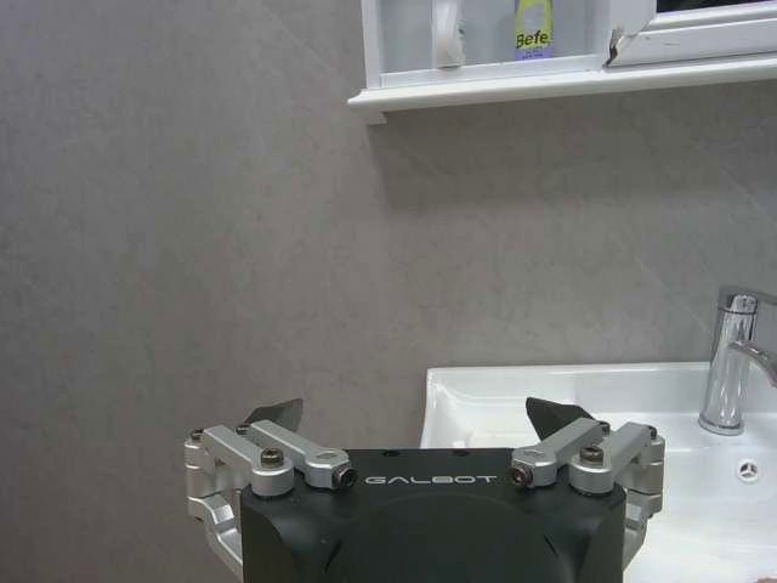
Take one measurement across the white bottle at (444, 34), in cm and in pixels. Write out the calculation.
True size ≈ 3.6 cm
Endpoints: (432, 34), (463, 34)
Size in the image = 463 - 432 = 31 px
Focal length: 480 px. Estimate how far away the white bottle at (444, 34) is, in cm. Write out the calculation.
Distance from the camera = focal length · true size / size in the image = 480 · 3.6 / 31 = 55.7 cm
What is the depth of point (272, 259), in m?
0.739
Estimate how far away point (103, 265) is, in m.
0.775
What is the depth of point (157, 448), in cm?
83.8
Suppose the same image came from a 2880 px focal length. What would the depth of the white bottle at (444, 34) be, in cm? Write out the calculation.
Distance from the camera = focal length · true size / size in the image = 2880 · 3.6 / 31 = 334.5 cm
